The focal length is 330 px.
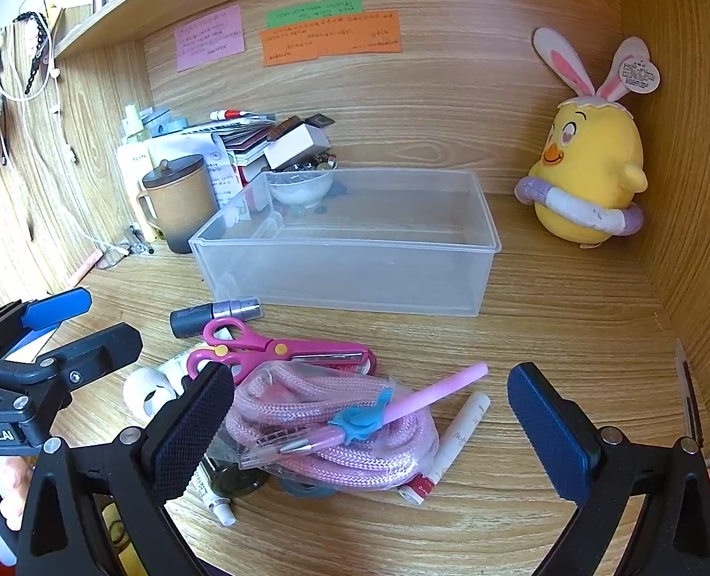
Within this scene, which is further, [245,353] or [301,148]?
[301,148]

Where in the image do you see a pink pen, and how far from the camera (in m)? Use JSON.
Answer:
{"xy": [407, 405], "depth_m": 0.164}

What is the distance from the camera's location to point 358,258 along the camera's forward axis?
0.806 feet

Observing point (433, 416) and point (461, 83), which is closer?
point (433, 416)

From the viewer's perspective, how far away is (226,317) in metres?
0.243

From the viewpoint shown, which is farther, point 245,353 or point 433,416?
point 245,353

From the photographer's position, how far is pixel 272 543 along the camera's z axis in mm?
142

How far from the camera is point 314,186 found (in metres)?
0.382

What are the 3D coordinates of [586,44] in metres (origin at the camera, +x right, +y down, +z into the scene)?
(0.303, -0.321, 0.253)

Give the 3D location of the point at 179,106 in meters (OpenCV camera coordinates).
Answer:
(-0.331, -0.331, 0.471)

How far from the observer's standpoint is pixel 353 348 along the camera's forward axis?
9.15 inches

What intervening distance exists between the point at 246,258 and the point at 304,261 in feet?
0.175

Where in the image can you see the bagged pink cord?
(385,457)

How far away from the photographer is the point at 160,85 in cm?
44.4

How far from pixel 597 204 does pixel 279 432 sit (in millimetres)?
334

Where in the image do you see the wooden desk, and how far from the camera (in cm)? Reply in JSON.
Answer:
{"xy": [560, 337], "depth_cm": 23.3}

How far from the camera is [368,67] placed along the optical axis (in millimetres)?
377

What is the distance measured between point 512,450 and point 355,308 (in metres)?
0.176

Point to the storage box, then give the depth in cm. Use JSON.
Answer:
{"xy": [355, 252], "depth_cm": 24.3}

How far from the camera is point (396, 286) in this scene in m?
0.260

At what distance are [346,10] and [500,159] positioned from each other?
30.9 centimetres
